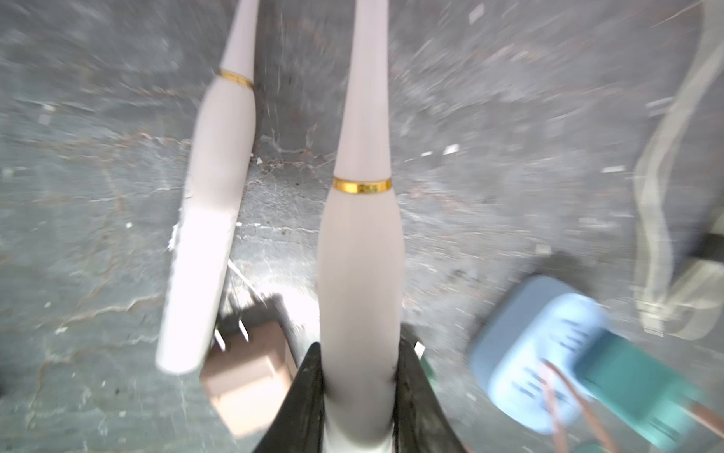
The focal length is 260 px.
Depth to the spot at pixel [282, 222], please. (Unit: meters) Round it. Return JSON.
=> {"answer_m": 0.15}
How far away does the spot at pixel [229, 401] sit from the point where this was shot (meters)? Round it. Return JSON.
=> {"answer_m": 0.14}
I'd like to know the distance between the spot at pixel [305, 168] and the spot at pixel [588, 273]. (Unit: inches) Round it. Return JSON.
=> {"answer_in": 9}
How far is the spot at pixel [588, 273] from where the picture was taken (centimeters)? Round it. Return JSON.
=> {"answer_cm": 21}
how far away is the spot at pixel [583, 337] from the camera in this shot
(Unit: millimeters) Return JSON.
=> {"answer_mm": 186}
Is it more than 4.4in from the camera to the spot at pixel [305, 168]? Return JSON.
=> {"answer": true}
